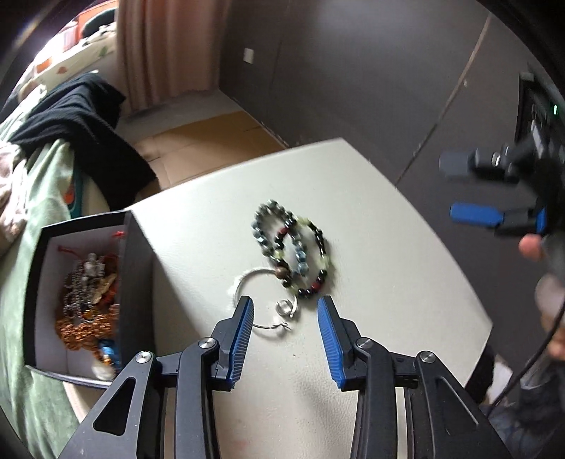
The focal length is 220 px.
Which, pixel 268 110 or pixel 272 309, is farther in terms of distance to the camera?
pixel 268 110

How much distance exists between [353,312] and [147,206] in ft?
0.729

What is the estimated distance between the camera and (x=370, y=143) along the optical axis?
60.6 centimetres

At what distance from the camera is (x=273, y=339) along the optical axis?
153mm

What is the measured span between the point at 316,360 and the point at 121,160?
75.5cm

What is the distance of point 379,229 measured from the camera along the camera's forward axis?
0.734 feet

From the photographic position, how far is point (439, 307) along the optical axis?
0.615 ft

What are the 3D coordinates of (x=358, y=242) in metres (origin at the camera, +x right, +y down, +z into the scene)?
(0.075, -0.003, 0.210)

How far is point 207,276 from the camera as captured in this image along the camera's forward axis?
6.60 inches

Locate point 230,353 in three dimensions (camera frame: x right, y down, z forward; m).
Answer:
(-0.020, 0.040, 0.072)

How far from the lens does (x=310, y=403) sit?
0.131m

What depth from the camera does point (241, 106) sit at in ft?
3.737

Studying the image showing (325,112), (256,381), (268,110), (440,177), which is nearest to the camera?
(256,381)

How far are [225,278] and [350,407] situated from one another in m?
0.148

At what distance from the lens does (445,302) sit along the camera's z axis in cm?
19.2

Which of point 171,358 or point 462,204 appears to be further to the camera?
point 462,204

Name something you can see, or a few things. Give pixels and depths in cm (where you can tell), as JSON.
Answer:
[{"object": "white table", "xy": [371, 219], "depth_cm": 22.9}, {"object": "dark wall", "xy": [353, 71], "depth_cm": 50.1}, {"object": "small silver ring", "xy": [284, 306]}, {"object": "thin silver hoop", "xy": [254, 282]}, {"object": "black box", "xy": [82, 293]}]

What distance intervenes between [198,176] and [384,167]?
2.274 feet
